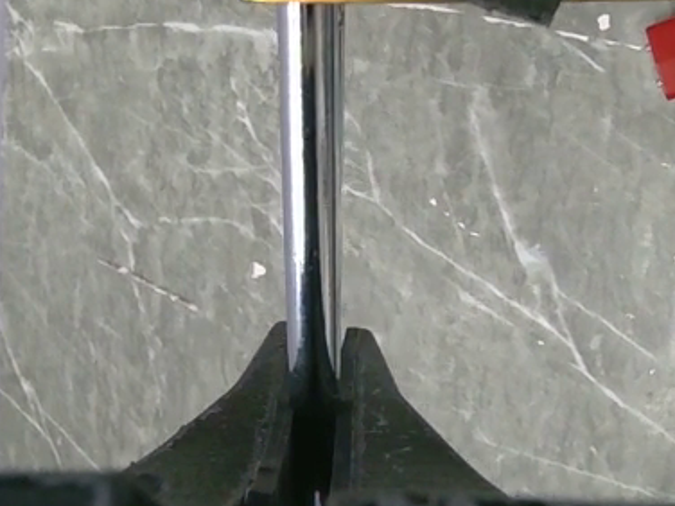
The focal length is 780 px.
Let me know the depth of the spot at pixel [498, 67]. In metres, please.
0.393m
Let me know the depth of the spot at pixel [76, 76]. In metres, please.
0.567m
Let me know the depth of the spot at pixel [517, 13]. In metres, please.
0.070m
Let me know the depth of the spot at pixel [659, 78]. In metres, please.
0.332m
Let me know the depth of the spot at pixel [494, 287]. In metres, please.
0.418m
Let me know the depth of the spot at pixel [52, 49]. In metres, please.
0.576m
